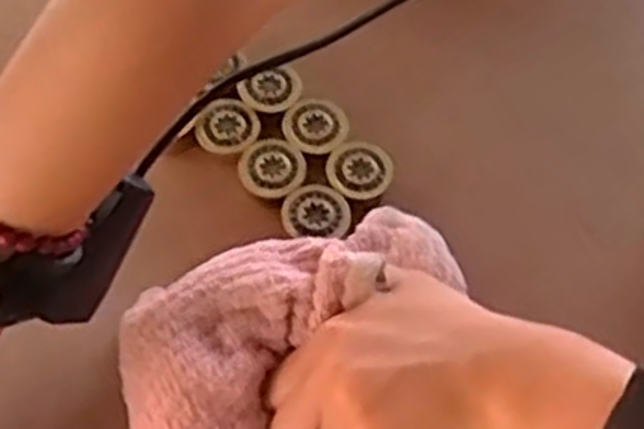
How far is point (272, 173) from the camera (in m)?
0.491
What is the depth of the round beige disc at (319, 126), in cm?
50.7
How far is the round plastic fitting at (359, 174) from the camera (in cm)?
50.3
